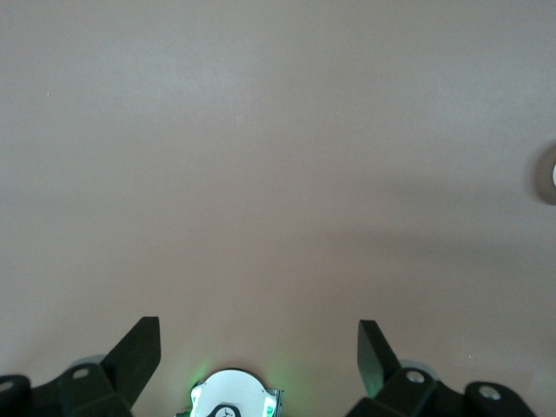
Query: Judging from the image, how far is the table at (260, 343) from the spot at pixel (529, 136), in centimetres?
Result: 63.9cm
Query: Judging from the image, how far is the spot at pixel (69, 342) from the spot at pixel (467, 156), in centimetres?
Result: 89.1cm
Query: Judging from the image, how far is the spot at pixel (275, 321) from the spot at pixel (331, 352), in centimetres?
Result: 13.6cm
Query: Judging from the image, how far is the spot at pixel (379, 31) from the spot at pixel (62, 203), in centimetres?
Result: 66.0cm
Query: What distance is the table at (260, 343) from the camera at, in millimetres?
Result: 705mm
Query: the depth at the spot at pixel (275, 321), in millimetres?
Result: 690mm
